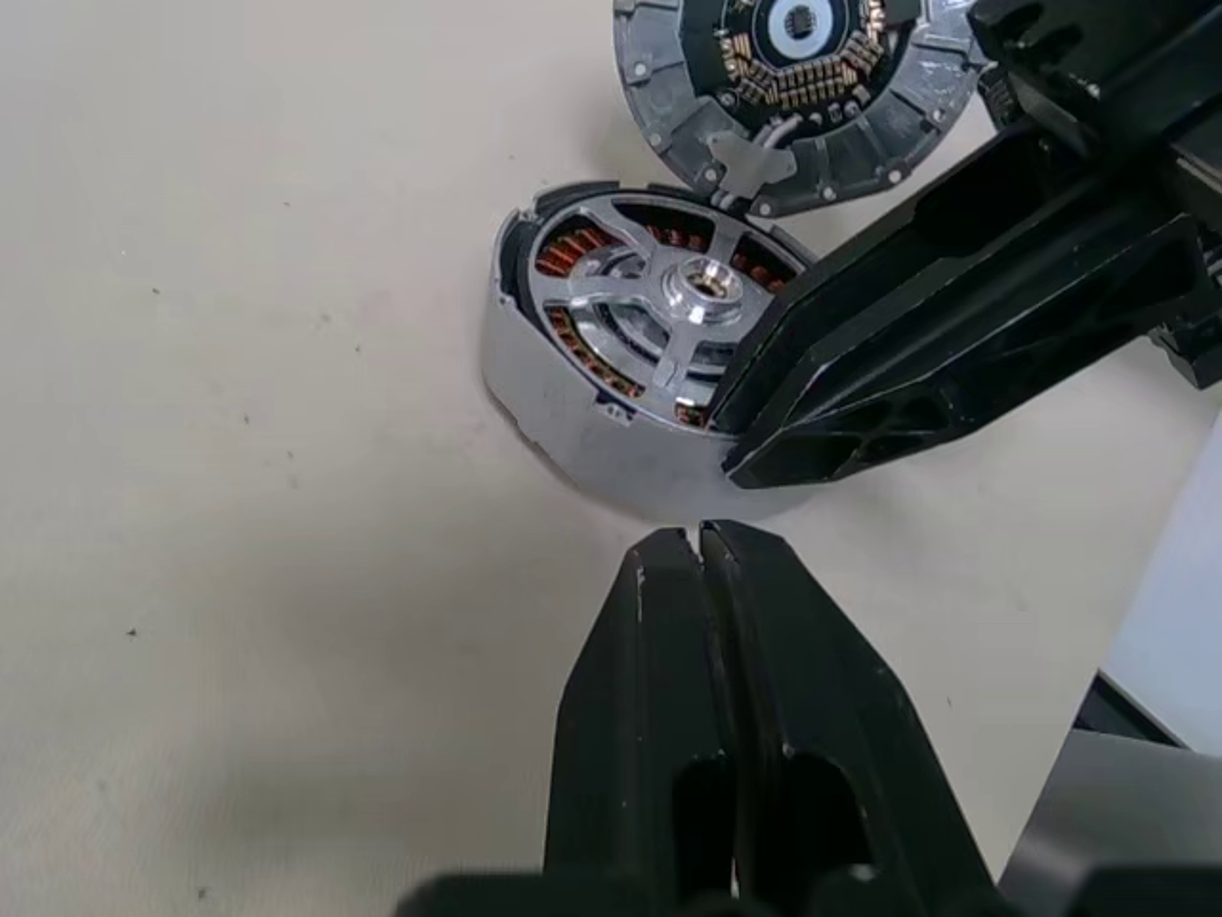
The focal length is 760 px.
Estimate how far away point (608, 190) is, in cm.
17.5
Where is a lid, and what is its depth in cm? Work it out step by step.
Location: (787, 106)
Opposite edges: (631, 108), (965, 108)
Span in pixels = 965 - 631 = 334 px
Real span ~ 7.3 cm
Distance from the camera = focal length * real span / span in pixels = 760 * 7.3 / 334 = 16.6 cm
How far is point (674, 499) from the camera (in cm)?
15.6
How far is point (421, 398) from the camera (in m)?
0.158
